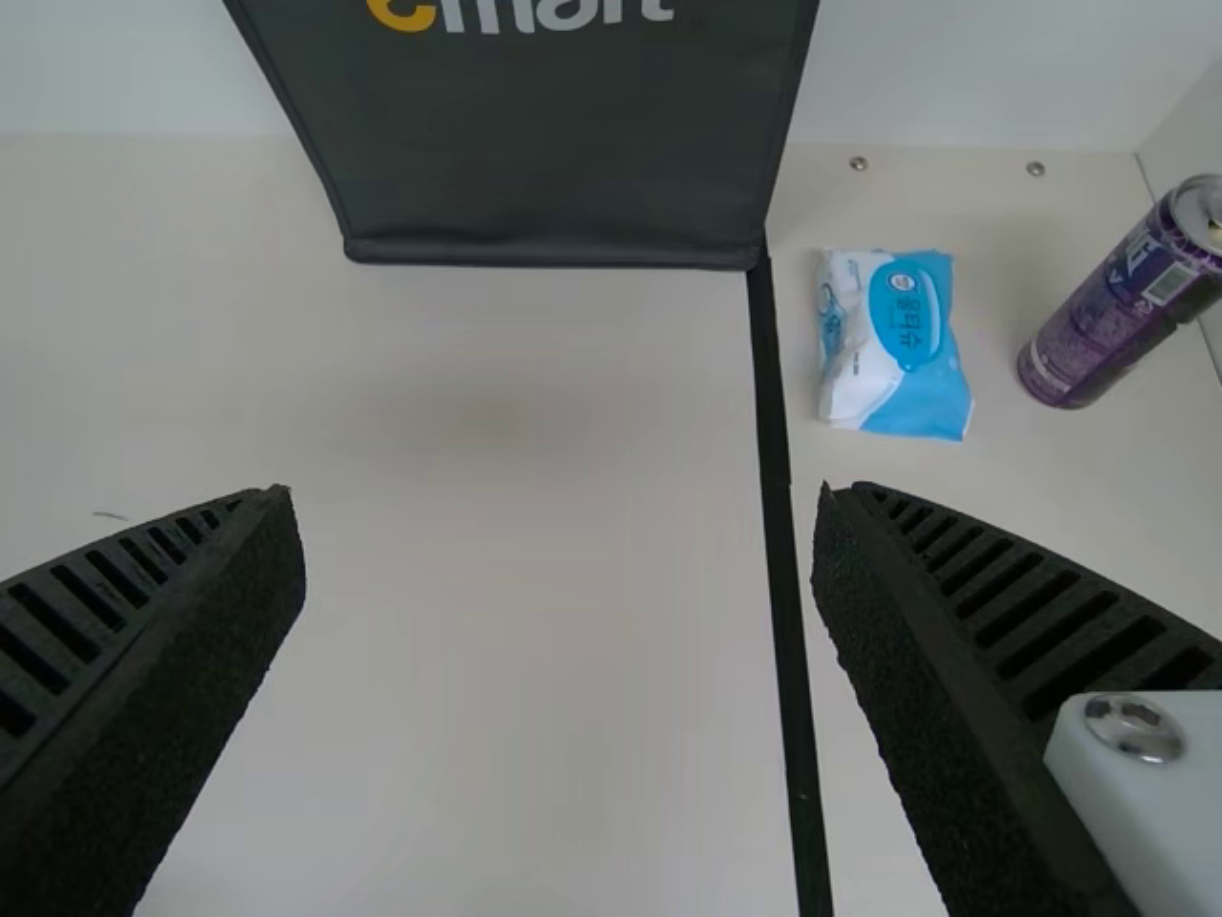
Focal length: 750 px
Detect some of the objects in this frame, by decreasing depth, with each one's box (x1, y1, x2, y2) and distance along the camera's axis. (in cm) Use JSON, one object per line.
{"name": "blue white wipes pack", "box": [819, 250, 974, 441], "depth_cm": 45.1}
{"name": "dark gray emart bag", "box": [225, 0, 817, 269], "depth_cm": 44.8}
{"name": "purple spray can", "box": [1018, 176, 1222, 409], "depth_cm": 37.7}

